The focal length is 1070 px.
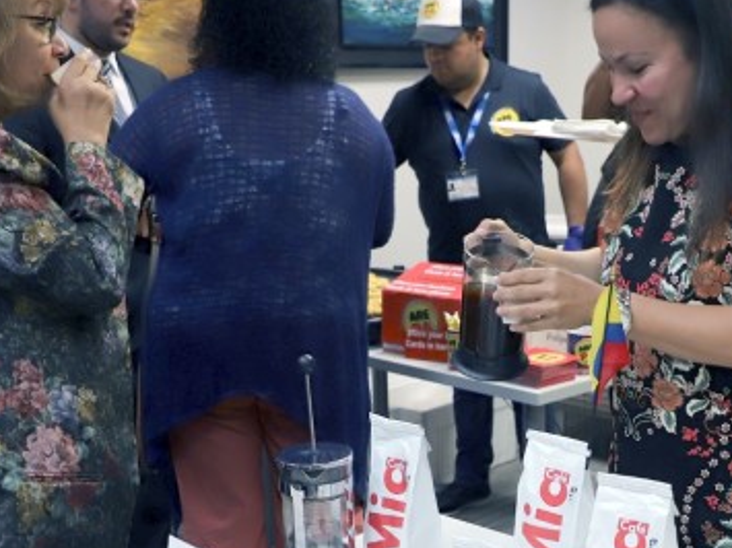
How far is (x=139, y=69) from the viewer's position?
2844 mm

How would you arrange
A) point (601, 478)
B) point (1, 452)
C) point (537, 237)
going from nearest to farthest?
point (601, 478) < point (1, 452) < point (537, 237)

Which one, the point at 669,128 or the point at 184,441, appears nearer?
the point at 669,128

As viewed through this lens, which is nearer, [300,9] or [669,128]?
[669,128]

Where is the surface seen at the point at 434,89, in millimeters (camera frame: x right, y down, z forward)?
(215, -580, 3348)

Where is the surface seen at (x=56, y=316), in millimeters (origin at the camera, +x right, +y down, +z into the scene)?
(-443, 61, 1578)

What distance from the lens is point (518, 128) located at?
99.3 inches

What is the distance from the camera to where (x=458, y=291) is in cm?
254

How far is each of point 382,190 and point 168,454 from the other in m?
0.65

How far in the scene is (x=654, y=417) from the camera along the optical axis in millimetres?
1352

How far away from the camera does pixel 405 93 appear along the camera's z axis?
3.41m

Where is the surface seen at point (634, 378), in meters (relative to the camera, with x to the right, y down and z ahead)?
(0.35, 0.14, 1.37)

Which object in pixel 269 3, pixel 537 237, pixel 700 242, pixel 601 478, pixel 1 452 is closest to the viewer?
pixel 601 478

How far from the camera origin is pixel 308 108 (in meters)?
1.90

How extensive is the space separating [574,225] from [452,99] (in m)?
0.57

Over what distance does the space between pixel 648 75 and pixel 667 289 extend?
10.6 inches

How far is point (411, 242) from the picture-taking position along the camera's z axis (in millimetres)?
4255

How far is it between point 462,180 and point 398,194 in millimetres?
913

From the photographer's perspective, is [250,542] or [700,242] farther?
[250,542]

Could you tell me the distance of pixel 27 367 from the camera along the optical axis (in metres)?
1.55

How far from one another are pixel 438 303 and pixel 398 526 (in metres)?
1.35

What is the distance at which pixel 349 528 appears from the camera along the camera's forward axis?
1270 mm

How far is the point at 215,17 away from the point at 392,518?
1.03 meters
